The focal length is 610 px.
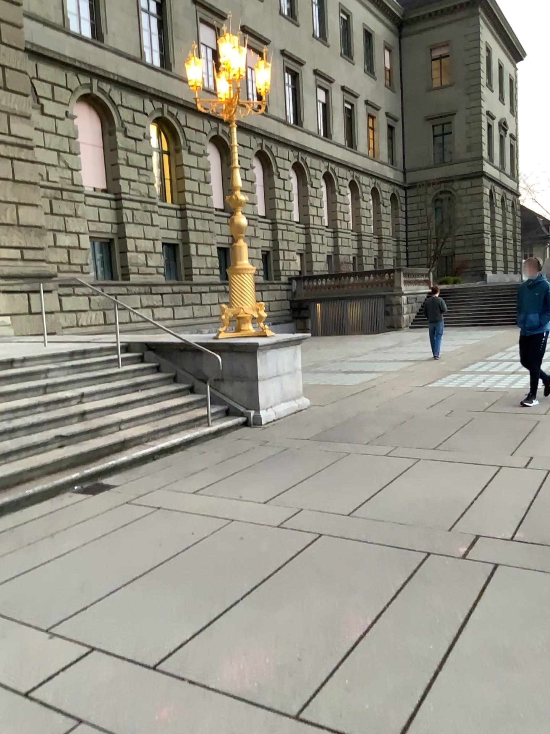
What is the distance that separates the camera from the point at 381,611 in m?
3.08

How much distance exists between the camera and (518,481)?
490cm

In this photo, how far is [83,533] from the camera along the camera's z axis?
4.40 m

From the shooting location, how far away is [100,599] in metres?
3.38

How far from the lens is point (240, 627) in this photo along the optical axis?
300cm

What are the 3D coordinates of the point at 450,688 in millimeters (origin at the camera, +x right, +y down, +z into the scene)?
(710, 1327, 2453)

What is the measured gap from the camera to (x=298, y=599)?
326cm

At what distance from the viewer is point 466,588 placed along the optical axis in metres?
3.26

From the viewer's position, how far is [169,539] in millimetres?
4211

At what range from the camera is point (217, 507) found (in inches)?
189

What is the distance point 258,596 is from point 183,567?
2.07 feet

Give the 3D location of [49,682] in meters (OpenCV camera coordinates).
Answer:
(-0.98, 1.41, 2.66)

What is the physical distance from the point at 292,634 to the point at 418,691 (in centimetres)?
68

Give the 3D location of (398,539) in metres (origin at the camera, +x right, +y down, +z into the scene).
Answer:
(0.81, 1.18, 3.98)
